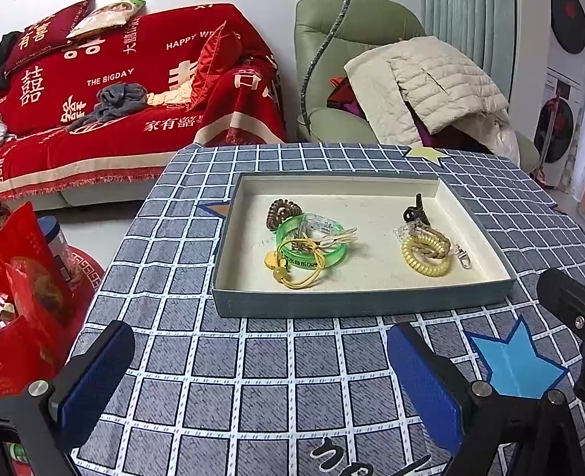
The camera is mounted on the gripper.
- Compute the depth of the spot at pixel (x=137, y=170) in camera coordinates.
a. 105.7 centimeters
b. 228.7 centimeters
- a
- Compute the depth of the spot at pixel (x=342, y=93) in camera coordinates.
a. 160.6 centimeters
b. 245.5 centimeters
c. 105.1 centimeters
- c
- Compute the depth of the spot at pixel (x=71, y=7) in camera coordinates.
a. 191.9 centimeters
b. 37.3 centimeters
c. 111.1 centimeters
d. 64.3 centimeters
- c
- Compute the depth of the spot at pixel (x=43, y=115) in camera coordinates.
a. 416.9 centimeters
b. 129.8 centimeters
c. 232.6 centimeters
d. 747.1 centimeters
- b
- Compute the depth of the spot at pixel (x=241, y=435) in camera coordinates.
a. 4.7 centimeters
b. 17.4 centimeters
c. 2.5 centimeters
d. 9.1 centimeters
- b
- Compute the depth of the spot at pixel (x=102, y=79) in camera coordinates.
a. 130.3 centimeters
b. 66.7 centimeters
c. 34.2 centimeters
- a
